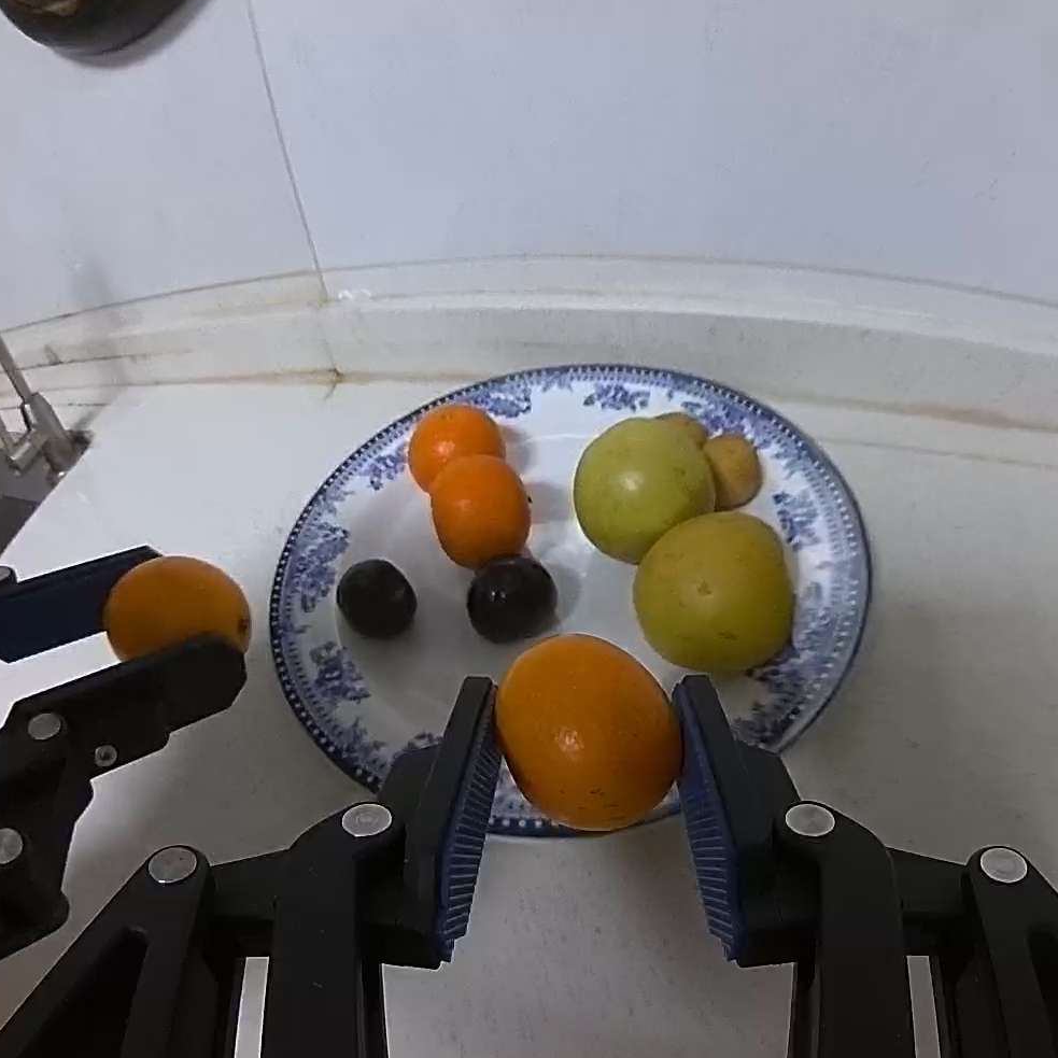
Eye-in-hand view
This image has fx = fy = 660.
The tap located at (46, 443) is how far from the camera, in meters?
about 0.343 m
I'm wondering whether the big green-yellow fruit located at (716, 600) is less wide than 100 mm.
yes
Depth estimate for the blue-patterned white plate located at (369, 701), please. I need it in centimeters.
about 19.9 cm
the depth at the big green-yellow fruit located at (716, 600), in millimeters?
about 177 mm
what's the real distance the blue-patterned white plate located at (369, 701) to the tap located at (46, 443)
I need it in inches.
about 13.8 in
